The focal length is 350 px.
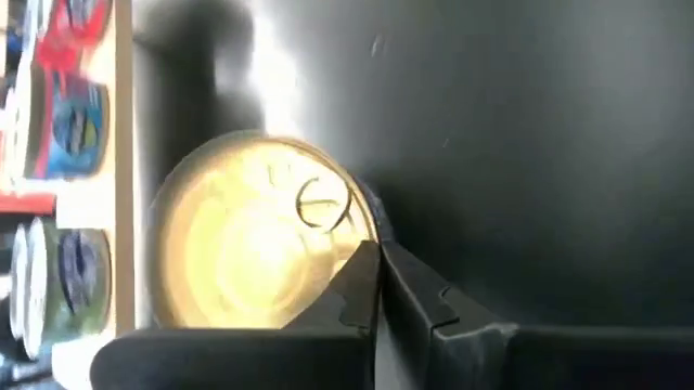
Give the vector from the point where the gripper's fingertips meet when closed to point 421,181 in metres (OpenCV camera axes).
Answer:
(0.016, -0.025, 0.020)

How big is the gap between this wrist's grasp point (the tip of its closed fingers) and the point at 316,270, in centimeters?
2.2

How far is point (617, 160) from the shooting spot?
0.091 meters

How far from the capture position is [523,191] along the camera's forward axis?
0.106 m

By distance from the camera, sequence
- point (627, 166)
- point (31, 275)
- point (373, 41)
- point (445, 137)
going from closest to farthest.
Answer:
1. point (627, 166)
2. point (445, 137)
3. point (373, 41)
4. point (31, 275)

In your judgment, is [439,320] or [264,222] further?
[264,222]

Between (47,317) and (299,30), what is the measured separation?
222 millimetres

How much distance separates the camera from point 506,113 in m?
0.110

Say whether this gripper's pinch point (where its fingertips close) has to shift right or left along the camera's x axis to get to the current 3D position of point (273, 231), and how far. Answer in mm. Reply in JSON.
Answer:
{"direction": "left", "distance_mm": 37}

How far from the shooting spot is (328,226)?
0.382 ft

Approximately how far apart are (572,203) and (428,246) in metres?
0.047

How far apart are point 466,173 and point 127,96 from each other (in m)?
0.257

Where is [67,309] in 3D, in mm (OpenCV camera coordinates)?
(-173, 68, 214)

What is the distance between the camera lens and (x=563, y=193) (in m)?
0.099

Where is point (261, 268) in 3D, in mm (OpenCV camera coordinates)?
(-31, 24, 122)

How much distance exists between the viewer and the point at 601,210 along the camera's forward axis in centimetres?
9.3

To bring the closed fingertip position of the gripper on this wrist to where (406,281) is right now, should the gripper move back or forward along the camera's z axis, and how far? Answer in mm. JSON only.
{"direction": "back", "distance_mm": 32}

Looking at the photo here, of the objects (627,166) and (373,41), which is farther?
(373,41)

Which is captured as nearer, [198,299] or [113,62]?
[198,299]

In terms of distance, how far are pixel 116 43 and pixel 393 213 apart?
0.840 ft

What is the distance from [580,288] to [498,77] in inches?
2.67

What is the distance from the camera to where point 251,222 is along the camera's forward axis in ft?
0.415

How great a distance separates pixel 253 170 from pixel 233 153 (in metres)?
0.010

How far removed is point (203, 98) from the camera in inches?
9.72

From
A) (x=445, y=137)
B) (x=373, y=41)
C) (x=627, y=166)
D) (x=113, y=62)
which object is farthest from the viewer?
(x=113, y=62)

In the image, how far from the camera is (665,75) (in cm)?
8.6

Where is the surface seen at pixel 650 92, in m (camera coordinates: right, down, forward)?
(0.076, -0.027, 0.087)
